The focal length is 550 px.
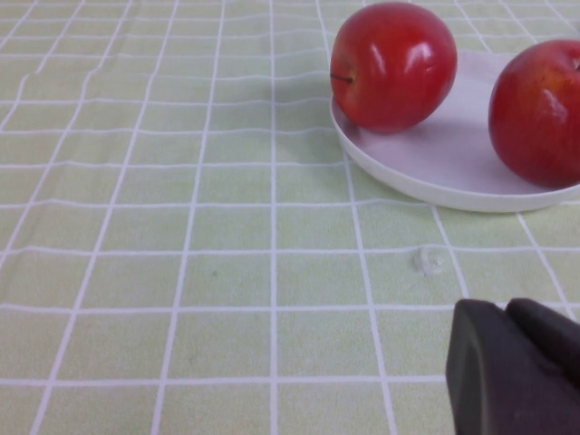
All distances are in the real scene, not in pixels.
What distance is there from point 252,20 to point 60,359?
0.385m

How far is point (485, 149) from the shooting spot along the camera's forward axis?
1.200 ft

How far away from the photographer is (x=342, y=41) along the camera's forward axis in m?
0.352

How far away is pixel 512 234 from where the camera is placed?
1.011 ft

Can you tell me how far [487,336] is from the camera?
9.3 centimetres

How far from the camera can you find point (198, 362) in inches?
9.65

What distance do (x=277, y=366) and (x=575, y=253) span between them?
175 millimetres

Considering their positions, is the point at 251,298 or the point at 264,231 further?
the point at 264,231

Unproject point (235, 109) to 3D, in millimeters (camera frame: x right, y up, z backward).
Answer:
(-38, 89, -405)

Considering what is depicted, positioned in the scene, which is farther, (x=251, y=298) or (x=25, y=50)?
(x=25, y=50)

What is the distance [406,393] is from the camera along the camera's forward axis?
235mm

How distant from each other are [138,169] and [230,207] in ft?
0.233

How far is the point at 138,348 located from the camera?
0.250 m

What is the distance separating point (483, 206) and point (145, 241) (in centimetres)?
18.8

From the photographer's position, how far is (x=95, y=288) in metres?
0.276

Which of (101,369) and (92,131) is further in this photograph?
(92,131)

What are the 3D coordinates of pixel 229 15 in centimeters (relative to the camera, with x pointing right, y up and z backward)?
(-5.5, 20.6, -53.1)

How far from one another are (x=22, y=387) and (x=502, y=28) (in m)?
0.492

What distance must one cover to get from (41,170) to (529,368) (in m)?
0.330

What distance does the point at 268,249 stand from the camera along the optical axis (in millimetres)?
298

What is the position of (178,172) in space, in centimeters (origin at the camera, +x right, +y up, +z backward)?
(-6.8, 3.6, -34.8)

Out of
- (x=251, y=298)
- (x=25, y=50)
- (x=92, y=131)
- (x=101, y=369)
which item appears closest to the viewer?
(x=101, y=369)

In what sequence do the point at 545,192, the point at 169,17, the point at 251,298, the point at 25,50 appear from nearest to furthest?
the point at 251,298, the point at 545,192, the point at 25,50, the point at 169,17
